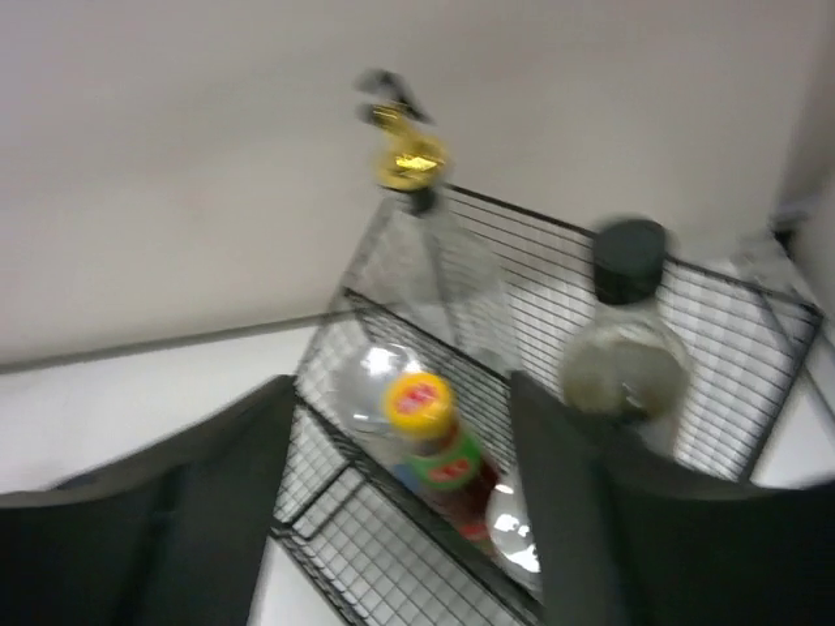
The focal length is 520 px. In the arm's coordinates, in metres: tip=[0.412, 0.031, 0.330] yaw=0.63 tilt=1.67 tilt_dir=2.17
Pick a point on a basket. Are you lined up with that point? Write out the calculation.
Basket: at (386, 561)
Spot straight below the gripper: below the picture
Offset right in the picture: about -0.106 m
Offset up in the picture: about 0.070 m
Picture right, in the arm's axes = (cos(yaw), sin(yaw)) = (cos(0.63), sin(0.63)) = (0.808, 0.589)
Picture up, in the arm's axes = (-sin(yaw), cos(yaw)) = (-0.589, 0.808)
Move = offset right * picture right + offset up * picture up = -0.106 * (0.808, 0.589) + 0.070 * (-0.589, 0.808) = (-0.127, -0.006) m
Goal = tip + move = (0.412, 0.031) + (-0.127, -0.006) = (0.285, 0.025) m
Distance to move = sqrt((-0.127)^2 + (-0.006)^2) = 0.127 m
Lined up (within 0.02 m)? 0.127 >= 0.02, so no
